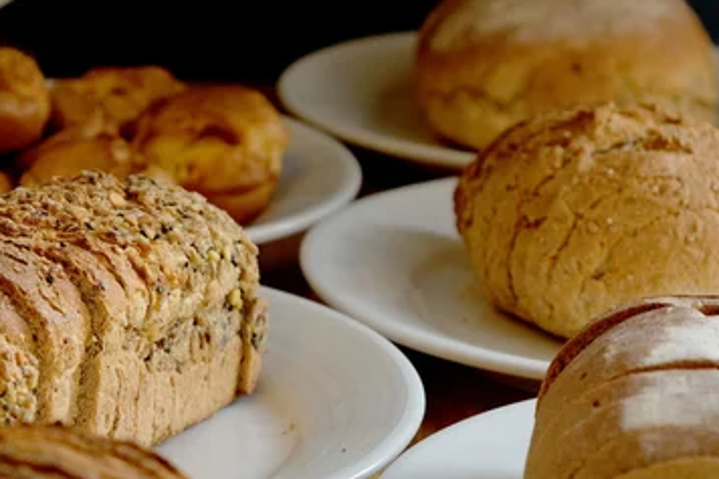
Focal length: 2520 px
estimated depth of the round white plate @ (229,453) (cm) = 102.6
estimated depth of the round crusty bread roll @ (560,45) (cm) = 132.5
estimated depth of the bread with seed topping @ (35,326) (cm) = 95.0
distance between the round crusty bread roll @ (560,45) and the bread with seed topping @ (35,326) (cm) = 47.4
